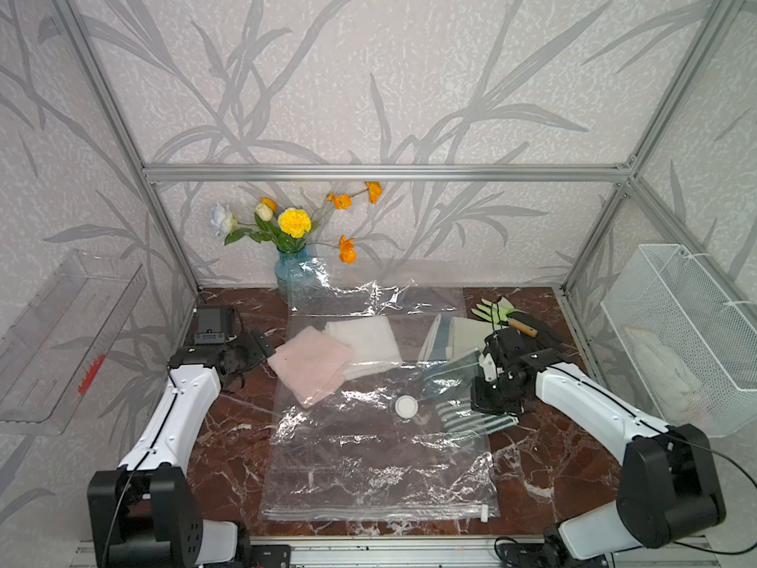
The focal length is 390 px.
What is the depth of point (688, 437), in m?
0.452
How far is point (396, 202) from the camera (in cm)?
105.3
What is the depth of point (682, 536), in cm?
44.6
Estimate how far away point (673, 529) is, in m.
0.437
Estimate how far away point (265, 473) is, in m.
0.865
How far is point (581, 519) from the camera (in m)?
0.604
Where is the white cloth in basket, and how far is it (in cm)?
(680, 394), 75.1 cm
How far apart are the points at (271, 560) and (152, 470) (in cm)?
44.0
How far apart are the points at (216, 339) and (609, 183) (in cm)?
101.2
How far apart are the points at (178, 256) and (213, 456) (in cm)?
58.5
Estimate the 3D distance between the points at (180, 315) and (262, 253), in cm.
31.7
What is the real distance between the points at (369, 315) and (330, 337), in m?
0.129
